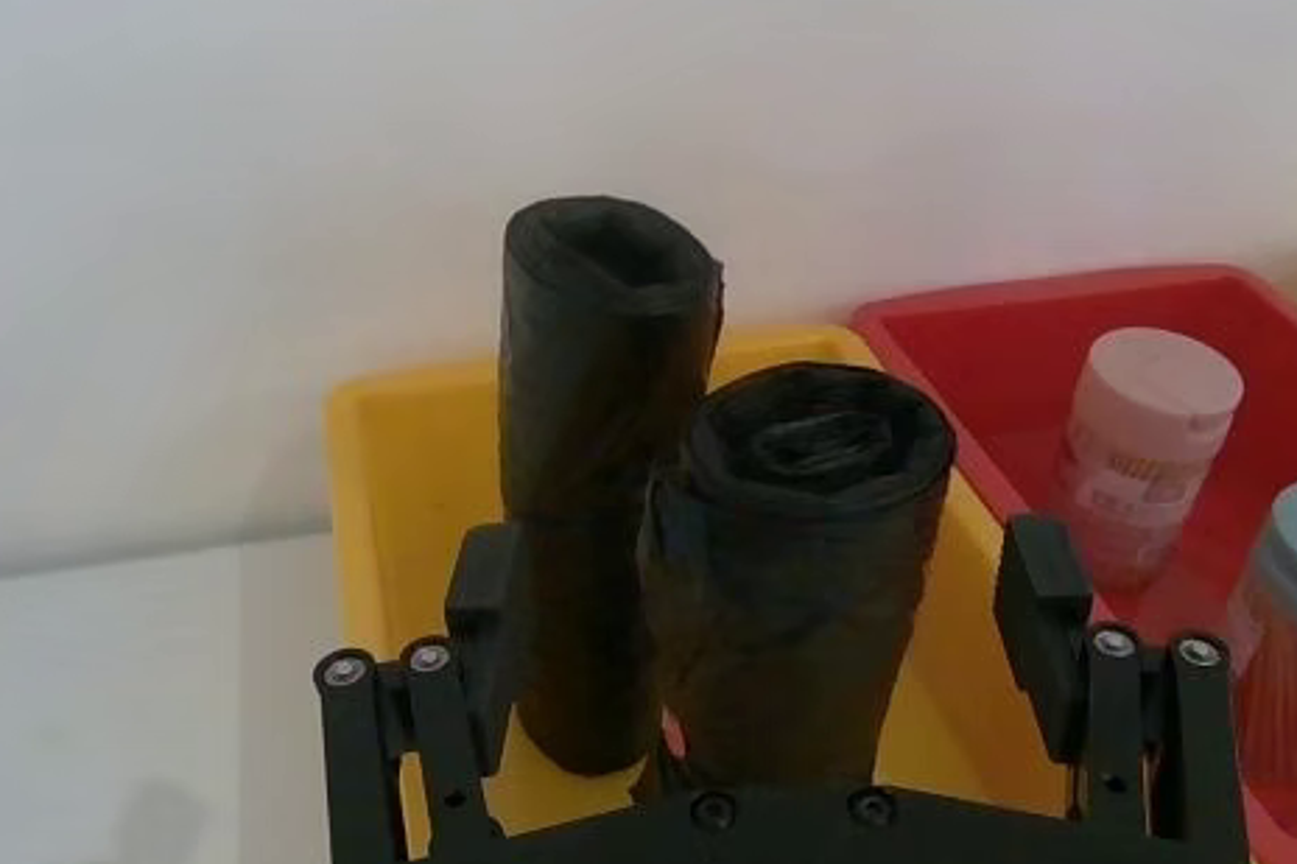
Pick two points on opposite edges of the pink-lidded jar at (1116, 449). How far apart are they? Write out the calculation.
True size ≈ 4.8 cm
Opposite edges: (1067, 430), (1199, 483)
Size in pixels = sqrt((1199 - 1067)^2 + (483 - 430)^2) = 142 px
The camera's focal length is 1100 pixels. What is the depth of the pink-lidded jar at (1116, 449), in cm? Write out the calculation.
Distance from the camera = focal length * true size / size in pixels = 1100 * 4.8 / 142 = 37.2 cm
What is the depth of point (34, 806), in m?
0.32
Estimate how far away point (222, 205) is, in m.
0.34
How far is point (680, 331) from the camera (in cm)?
23.6
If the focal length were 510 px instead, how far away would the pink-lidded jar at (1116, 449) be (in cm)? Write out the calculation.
Distance from the camera = focal length * true size / size in pixels = 510 * 4.8 / 142 = 17.2 cm
